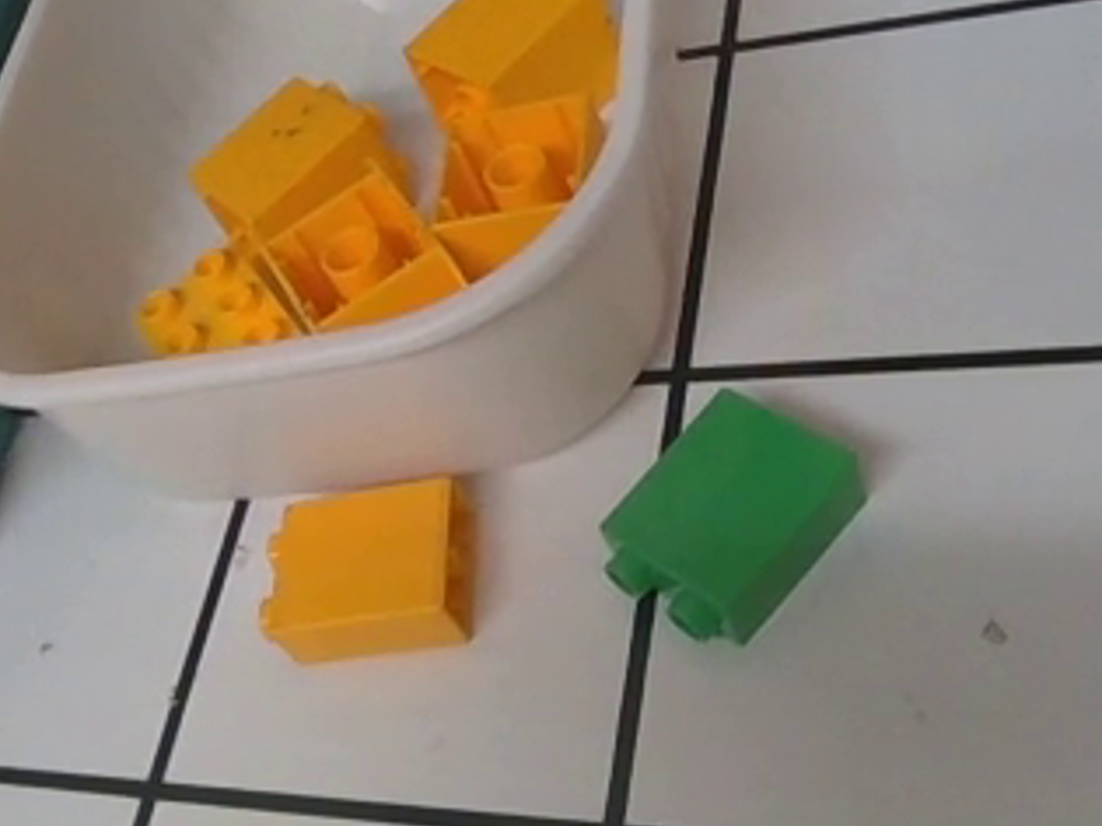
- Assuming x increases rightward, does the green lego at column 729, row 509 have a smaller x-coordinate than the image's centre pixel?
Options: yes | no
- no
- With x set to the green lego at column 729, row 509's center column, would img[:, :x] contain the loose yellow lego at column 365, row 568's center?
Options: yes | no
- yes
